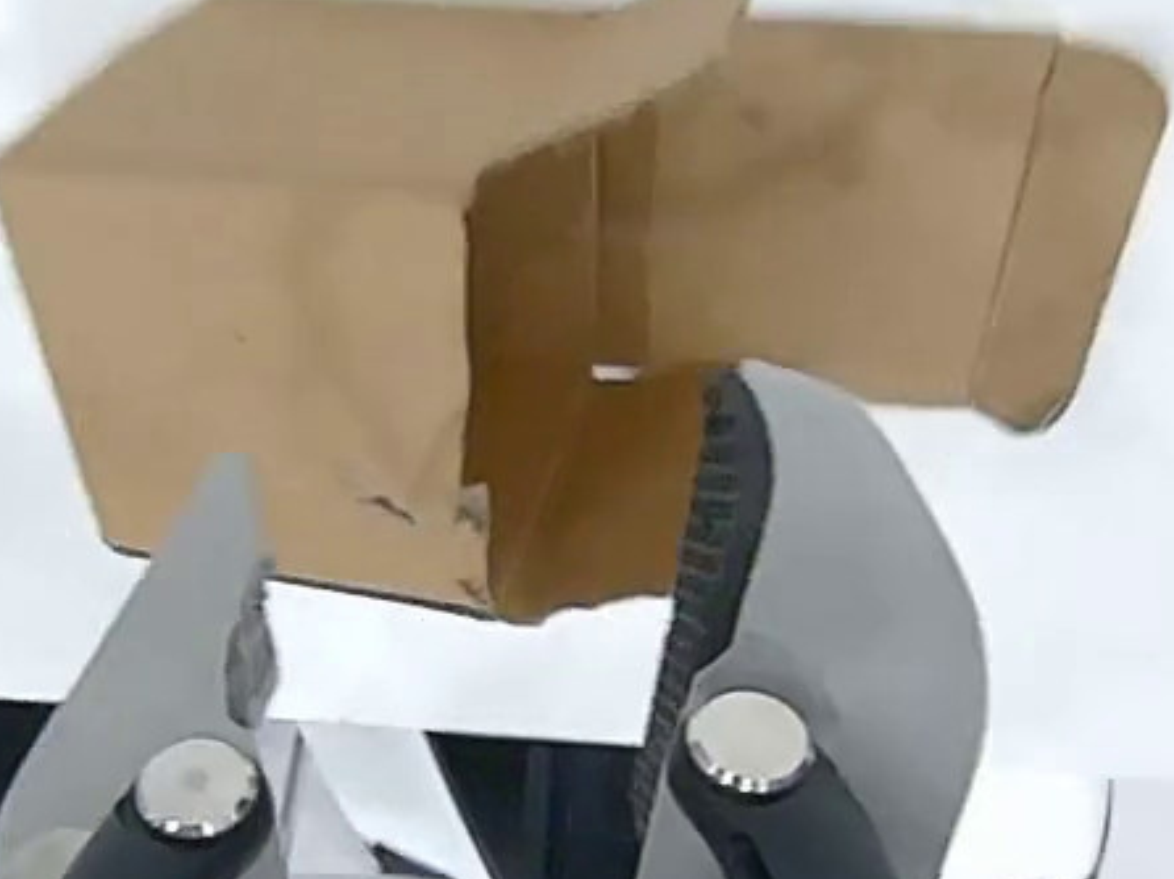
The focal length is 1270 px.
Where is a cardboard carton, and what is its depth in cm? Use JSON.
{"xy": [435, 259], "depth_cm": 18.2}
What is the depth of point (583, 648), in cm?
34.9
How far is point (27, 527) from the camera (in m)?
0.385
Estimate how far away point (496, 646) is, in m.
0.359
